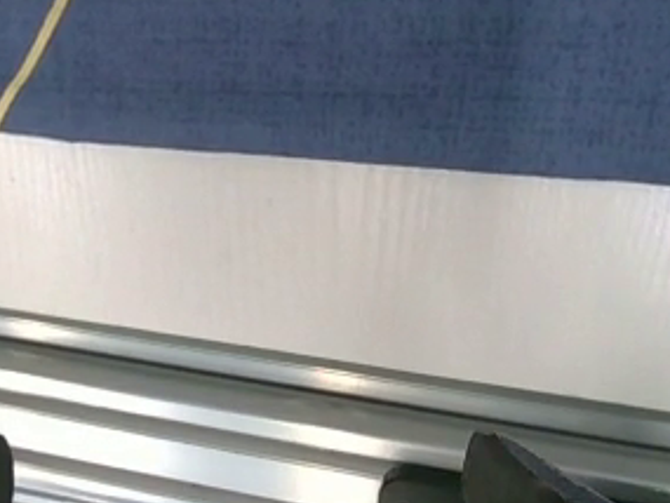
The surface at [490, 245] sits 30 cm from the camera.
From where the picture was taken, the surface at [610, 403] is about 32 cm away.
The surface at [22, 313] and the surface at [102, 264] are 5 cm apart.
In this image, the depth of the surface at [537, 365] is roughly 32 cm.
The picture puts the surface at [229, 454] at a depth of 36 cm.
